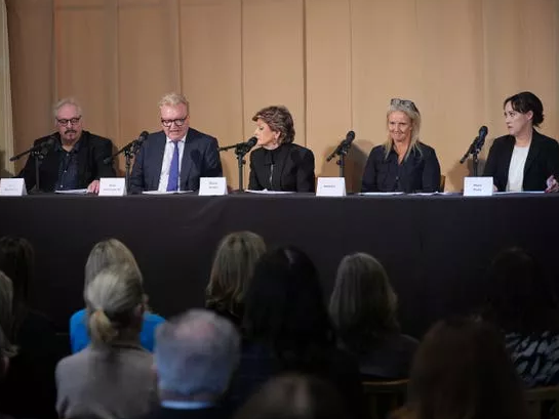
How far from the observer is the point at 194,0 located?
12372mm

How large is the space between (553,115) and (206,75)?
235 centimetres

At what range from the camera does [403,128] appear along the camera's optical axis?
32.9ft

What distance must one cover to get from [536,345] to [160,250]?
381 centimetres

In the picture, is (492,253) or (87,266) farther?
(492,253)

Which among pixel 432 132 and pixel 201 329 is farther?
pixel 432 132

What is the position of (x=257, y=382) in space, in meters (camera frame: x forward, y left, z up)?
(4.67, 0.05, -0.43)

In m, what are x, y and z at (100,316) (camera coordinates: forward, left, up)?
(4.92, 0.47, -0.28)

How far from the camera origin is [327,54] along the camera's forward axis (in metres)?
12.0

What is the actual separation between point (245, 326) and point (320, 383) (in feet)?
7.43

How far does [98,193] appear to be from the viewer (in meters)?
9.31

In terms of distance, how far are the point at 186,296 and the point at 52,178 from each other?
6.66ft

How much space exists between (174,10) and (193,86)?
0.52 m

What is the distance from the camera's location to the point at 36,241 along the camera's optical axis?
30.0ft

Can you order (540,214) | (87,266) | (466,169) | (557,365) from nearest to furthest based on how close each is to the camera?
1. (557,365)
2. (87,266)
3. (540,214)
4. (466,169)

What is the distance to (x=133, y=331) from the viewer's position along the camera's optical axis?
500 centimetres

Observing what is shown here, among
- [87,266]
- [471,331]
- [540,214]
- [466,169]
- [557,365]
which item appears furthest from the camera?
[466,169]

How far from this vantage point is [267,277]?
507 centimetres

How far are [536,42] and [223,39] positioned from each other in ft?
6.88

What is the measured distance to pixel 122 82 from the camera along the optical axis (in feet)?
41.3

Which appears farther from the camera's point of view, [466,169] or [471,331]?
[466,169]

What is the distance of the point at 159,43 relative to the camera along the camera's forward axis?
1246cm

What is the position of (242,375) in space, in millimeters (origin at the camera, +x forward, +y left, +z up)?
(4747, 94, -422)
